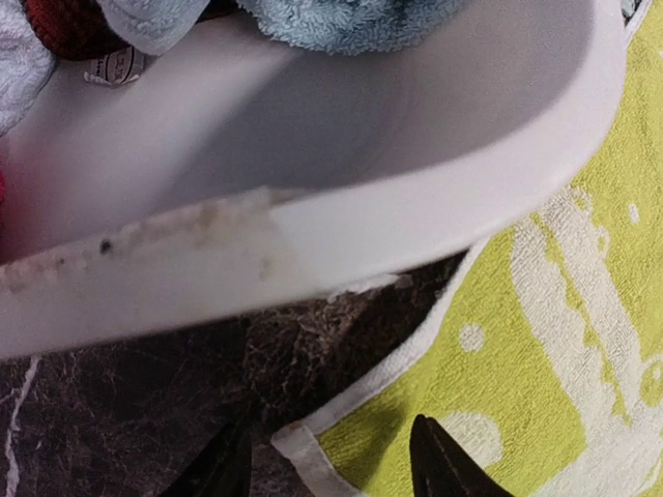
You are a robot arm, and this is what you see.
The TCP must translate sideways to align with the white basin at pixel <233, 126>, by 32 millimeters left.
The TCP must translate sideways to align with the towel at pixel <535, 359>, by 78 millimeters right.
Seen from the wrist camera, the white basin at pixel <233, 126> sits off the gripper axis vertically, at 79 millimeters up.
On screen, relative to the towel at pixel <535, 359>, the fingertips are lower.
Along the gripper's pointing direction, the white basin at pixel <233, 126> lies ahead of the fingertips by 53 millimeters.
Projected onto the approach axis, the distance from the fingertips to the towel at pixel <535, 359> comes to 25 millimeters.
